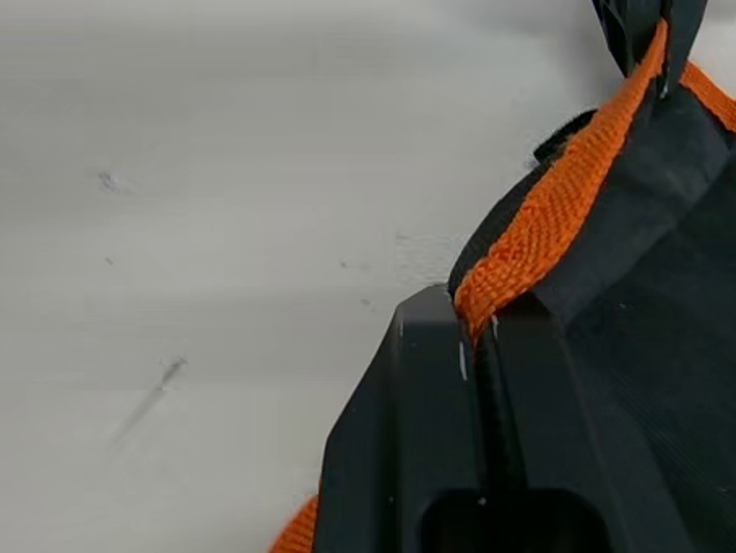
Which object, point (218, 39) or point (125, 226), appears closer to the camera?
point (125, 226)

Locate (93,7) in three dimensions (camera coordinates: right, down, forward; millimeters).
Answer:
(-74, -72, 170)

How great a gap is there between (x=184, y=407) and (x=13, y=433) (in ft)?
0.093

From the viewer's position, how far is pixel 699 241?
0.514 ft

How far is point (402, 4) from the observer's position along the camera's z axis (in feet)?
0.615

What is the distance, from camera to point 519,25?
0.622 ft

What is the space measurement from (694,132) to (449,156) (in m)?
0.072

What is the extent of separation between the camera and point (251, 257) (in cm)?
13.6

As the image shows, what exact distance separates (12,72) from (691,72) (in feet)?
0.608

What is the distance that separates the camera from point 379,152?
0.511ft

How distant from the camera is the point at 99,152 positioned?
145mm

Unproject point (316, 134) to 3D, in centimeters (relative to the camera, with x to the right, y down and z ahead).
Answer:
(-1.3, -3.5, 15.6)

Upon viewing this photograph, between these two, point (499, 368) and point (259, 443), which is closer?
point (499, 368)

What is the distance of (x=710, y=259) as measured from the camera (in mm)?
154

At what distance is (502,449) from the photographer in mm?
61

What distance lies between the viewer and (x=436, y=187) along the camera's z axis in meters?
0.152

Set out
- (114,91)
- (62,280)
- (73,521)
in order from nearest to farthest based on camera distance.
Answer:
(73,521) < (62,280) < (114,91)

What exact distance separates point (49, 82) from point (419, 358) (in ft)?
0.430

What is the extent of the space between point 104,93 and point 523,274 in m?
0.118

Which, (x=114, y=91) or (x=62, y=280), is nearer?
(x=62, y=280)

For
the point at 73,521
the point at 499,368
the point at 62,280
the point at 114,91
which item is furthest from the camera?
the point at 114,91

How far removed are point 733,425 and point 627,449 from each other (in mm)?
84

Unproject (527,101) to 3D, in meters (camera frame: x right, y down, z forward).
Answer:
(0.043, -0.048, 0.172)
